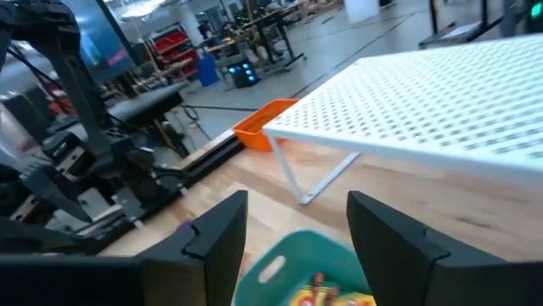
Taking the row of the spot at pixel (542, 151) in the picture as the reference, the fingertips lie below it.
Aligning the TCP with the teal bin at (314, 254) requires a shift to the right.
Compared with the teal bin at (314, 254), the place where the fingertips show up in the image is higher.
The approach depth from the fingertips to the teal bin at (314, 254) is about 13.2 centimeters.
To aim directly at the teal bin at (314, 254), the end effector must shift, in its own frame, down.
